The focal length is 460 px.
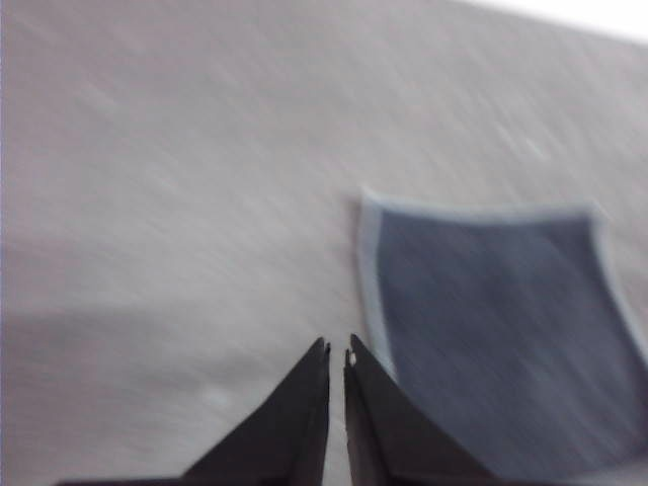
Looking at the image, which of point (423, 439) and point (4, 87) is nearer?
point (423, 439)

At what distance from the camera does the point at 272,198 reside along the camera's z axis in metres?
0.353

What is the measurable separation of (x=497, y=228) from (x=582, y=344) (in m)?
0.120

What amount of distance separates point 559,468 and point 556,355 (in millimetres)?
86

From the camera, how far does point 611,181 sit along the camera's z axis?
0.535 meters

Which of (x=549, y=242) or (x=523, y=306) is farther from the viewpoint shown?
(x=549, y=242)

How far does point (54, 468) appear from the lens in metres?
0.222

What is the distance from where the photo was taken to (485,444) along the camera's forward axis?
0.983 feet

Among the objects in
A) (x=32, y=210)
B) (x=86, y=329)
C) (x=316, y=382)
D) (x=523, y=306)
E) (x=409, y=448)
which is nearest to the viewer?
(x=409, y=448)

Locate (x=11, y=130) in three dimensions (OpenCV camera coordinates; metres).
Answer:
(-0.216, -0.075, 0.306)

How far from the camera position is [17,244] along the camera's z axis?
10.64 inches

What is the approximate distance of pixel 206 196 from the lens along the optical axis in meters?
0.332

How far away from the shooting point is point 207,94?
0.384 meters

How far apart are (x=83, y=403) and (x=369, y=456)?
21.6cm

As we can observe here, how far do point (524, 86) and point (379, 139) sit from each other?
265mm

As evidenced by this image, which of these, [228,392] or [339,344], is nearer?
[228,392]

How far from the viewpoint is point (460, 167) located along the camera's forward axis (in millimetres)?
452

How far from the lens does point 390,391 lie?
9.5 centimetres

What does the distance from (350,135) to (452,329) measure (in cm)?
19.5

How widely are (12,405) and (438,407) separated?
242 millimetres

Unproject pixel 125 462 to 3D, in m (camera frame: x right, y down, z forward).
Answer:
(-0.107, 0.111, 0.234)

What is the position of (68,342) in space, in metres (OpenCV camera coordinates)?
(-0.147, 0.055, 0.253)

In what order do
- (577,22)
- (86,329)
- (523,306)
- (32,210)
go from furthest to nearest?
(577,22) → (523,306) → (32,210) → (86,329)
